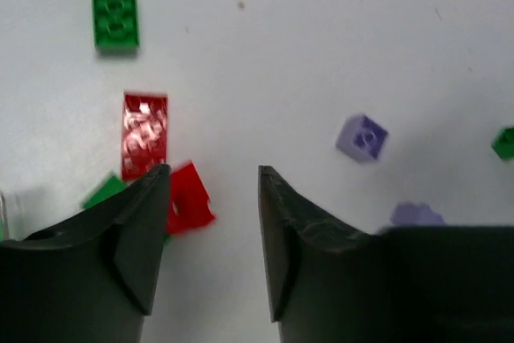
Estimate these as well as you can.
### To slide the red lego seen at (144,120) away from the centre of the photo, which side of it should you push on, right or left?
right

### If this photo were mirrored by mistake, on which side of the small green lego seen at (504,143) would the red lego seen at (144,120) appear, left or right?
right

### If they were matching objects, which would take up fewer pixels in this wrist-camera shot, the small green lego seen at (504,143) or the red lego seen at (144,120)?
the small green lego

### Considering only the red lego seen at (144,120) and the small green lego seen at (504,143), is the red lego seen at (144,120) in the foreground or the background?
the foreground

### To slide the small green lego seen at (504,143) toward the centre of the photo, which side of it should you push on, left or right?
right

